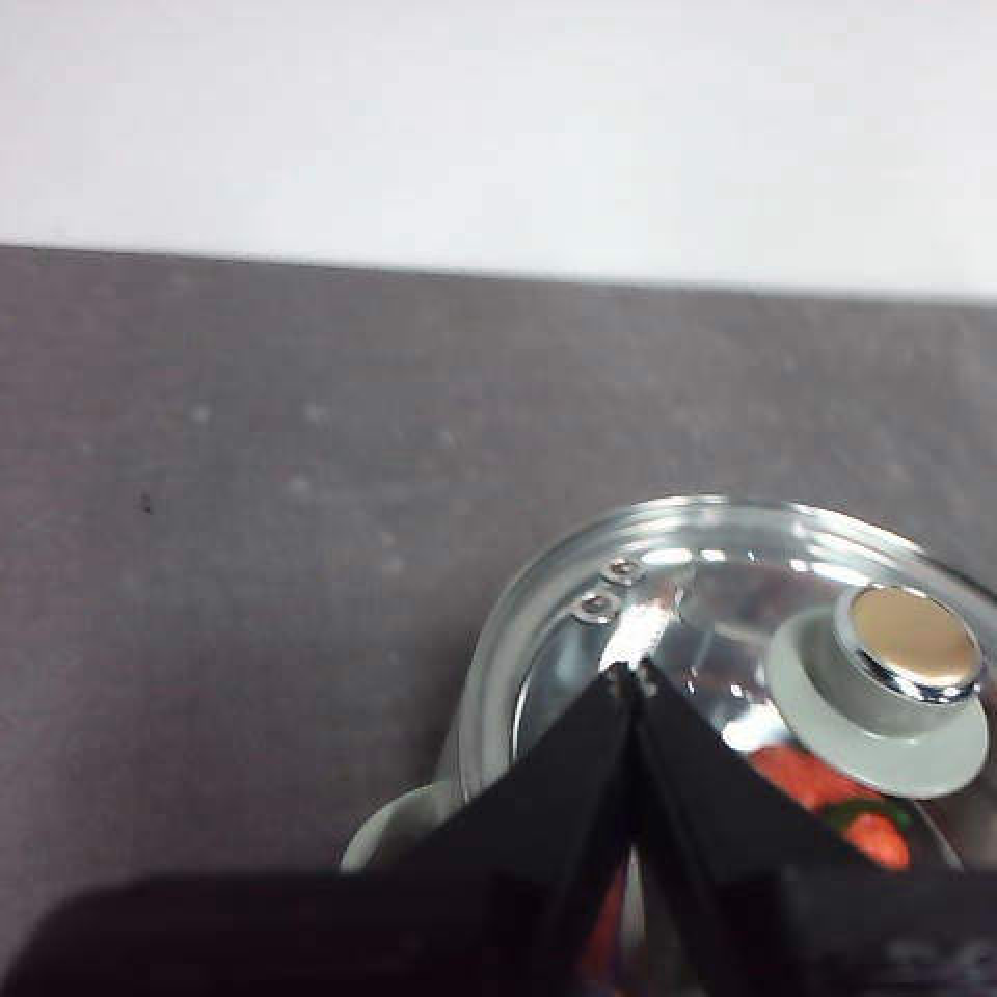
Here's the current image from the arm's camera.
The knob measures 5.8 cm across.
The range from the camera to the knob is 25.9 cm.
